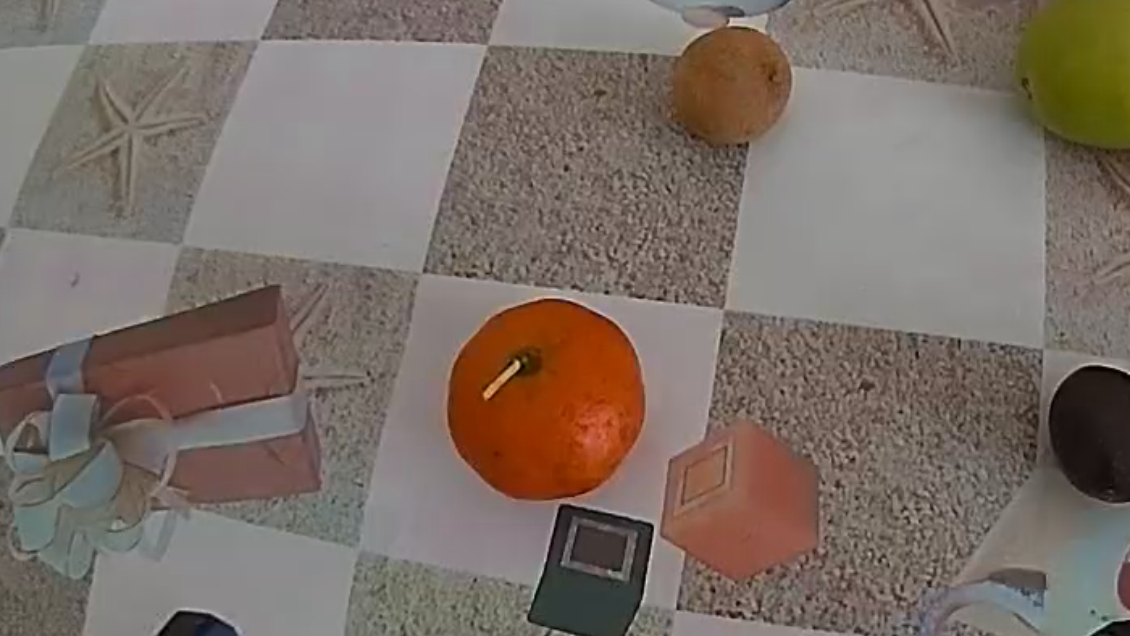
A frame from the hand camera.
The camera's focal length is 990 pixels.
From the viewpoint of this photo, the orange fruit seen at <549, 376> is 170mm away.
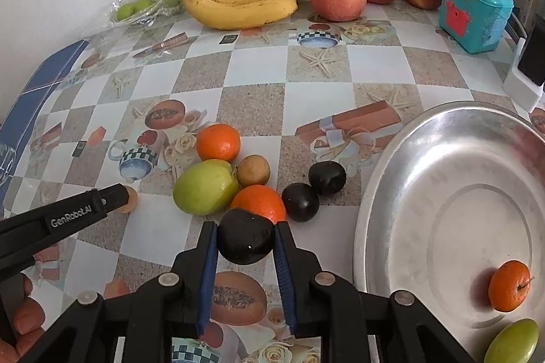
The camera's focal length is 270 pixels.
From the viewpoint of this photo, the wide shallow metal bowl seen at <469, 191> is 152mm away.
